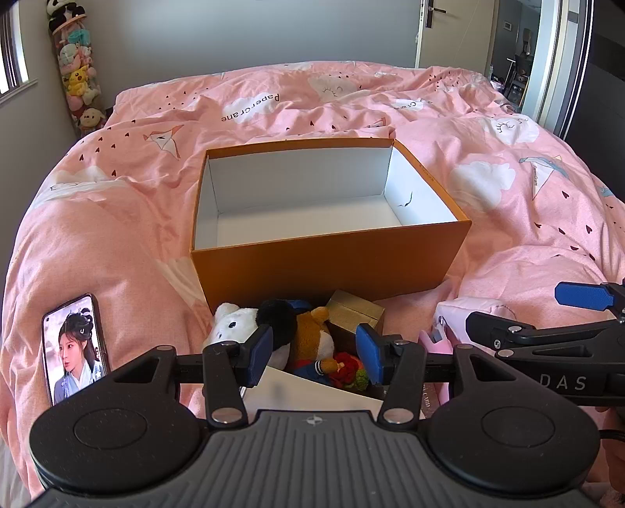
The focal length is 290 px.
Q: Which has the larger distance to the camera, point column 347, row 161 or point column 446, row 56? Return JSON.
A: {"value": "point column 446, row 56"}
Q: What is the distance between the camera and point column 288, row 53? Give it in inches. A rough figure will do. Return JSON.
A: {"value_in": 64}
Q: Let me know the depth of point column 538, row 95. Give it in inches. A rough figure will do. Return JSON.
A: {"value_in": 86}
Q: What's the range from the camera to point column 138, row 335? Give it in inches. A rough figure will do. Return JSON.
A: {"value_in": 8}
Q: How far from point column 165, row 330 is point column 138, row 335? Give it in inches. A rough figure will do. Return JSON.
A: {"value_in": 1}
Q: depth from camera for point column 165, row 330
Give it in inches. A rough figure will do. Return JSON.
A: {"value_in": 9}
